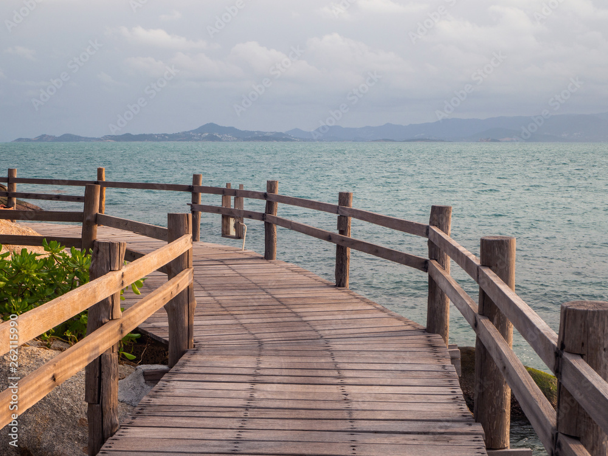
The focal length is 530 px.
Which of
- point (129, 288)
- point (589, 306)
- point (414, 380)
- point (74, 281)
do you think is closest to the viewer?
point (589, 306)

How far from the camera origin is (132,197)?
35.2m

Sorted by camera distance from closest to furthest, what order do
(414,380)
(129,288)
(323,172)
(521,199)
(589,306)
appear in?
(589,306)
(414,380)
(129,288)
(521,199)
(323,172)

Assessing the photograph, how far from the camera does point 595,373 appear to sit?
1879mm

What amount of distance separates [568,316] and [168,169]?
73.4 m

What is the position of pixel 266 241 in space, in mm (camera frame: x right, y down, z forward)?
(-592, 217, 8445)

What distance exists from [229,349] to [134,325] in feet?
4.84

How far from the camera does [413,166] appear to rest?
254 feet

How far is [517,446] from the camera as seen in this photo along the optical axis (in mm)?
6520

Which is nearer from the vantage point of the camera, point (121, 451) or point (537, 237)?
point (121, 451)

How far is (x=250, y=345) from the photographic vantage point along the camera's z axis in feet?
15.3

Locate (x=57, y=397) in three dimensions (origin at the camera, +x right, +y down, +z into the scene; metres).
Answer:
(-1.75, 1.21, 3.79)

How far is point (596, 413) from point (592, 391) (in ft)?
0.23

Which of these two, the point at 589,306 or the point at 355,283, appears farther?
the point at 355,283

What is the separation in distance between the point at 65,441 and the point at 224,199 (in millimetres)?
7756

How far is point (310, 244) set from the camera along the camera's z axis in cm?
1964

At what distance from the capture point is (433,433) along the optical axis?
3102 mm

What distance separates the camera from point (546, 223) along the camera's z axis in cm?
2723

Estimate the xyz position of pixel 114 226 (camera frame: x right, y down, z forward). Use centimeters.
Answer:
(-202, -2, 568)

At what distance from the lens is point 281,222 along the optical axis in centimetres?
769

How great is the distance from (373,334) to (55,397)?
2.70m

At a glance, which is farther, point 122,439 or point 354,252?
point 354,252

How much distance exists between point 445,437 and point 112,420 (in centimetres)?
193
